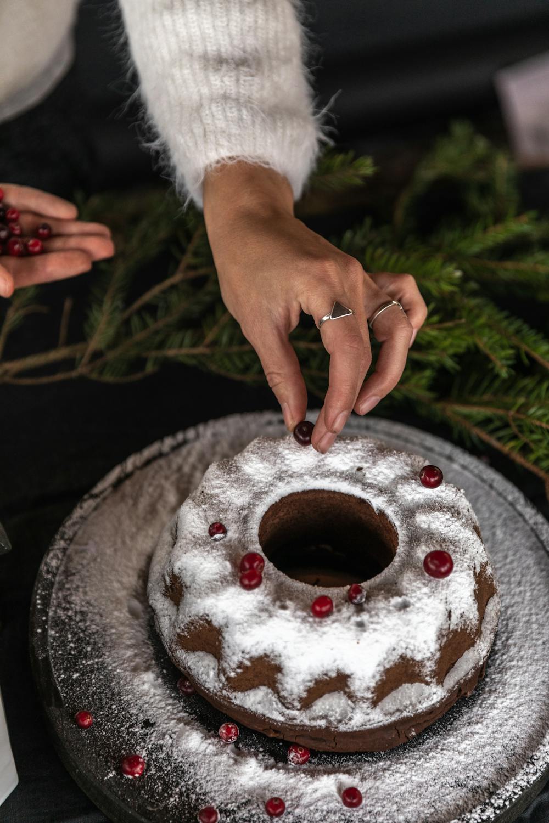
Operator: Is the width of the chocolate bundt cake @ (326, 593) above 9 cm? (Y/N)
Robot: Y
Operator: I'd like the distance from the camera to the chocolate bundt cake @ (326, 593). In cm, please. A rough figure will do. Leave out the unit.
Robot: 72
